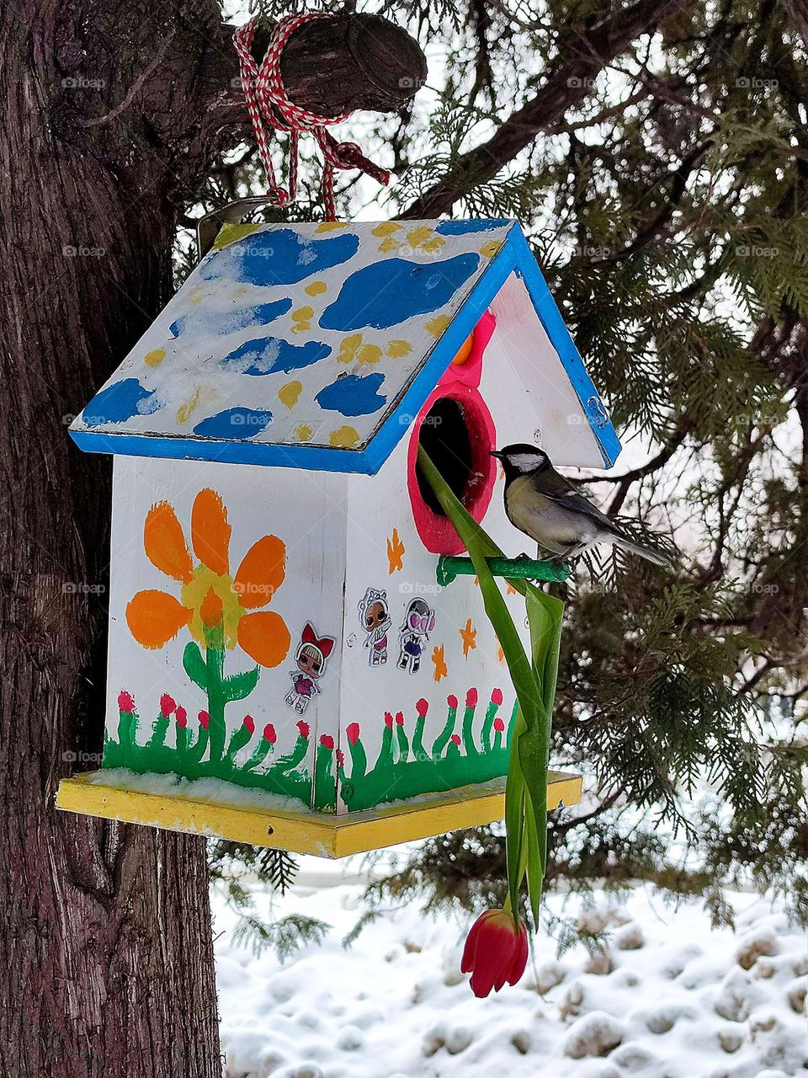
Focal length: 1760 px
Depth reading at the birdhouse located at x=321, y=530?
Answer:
102.4cm
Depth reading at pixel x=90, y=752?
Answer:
116.5cm
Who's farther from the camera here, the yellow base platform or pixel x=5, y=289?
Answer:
pixel x=5, y=289
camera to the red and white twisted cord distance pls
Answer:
112.9cm
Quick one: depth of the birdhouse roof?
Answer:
104.0cm
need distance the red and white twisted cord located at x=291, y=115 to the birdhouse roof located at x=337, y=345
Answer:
18.3cm
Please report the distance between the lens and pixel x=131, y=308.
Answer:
119.7cm
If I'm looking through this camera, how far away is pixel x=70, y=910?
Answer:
115.8cm
